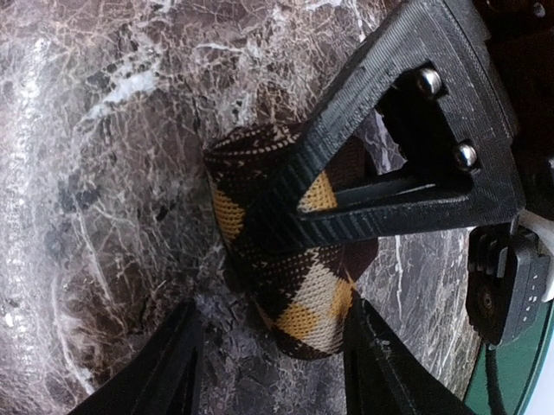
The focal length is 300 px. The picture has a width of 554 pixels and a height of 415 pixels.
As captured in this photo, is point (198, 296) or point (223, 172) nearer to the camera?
point (223, 172)

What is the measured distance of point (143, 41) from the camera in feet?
0.289

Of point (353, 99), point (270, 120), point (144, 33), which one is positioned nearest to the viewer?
point (353, 99)

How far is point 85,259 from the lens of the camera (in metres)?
0.083

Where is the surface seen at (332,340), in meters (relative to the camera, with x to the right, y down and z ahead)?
(0.022, 0.046, 0.094)

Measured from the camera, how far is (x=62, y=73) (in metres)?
0.075

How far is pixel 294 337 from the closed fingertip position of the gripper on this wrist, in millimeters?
21

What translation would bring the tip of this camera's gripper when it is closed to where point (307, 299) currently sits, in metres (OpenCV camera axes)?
(0.011, -0.001, 0.009)

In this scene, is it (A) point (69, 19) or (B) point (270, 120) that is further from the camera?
(B) point (270, 120)

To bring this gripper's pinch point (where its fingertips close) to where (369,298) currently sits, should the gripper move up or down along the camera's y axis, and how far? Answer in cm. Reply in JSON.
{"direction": "down", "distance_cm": 2.0}

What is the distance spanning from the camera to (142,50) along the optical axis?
89 mm

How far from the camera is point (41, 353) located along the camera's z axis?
0.239 ft

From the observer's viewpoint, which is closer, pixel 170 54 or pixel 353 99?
pixel 353 99

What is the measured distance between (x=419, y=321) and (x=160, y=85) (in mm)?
212

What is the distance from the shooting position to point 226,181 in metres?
0.084

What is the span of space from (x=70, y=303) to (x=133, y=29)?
97mm

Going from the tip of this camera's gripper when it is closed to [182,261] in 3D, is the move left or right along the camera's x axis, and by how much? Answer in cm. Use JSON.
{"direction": "left", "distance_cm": 3.1}

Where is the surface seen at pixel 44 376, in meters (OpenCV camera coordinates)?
(-0.079, 0.060, 0.073)

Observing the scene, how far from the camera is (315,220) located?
0.266 feet

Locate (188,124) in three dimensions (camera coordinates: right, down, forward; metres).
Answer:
(-0.028, -0.030, 0.099)

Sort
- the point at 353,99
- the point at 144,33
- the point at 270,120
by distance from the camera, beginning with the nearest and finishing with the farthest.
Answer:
the point at 353,99 < the point at 144,33 < the point at 270,120

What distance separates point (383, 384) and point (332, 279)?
0.150 ft

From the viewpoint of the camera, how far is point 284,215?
8.2 centimetres

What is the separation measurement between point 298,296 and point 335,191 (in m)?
0.036

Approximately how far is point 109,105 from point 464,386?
43.7 cm

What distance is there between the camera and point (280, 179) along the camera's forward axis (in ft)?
0.258

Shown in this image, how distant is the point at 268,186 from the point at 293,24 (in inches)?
3.54
